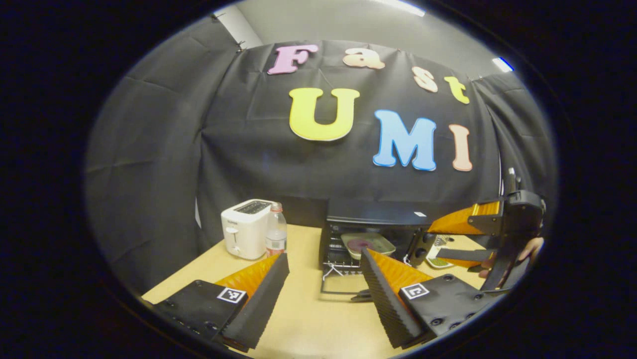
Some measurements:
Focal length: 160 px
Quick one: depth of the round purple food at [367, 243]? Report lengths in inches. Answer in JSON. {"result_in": 18.7}
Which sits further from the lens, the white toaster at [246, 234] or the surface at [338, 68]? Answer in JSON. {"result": "surface at [338, 68]"}
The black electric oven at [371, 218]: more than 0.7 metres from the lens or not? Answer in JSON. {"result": false}
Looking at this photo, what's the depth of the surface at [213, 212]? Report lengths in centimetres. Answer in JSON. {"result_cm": 77.4}
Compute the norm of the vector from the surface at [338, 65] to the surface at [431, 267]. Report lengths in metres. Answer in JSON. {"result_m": 1.214}
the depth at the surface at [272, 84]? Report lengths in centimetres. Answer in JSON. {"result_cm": 72.4}
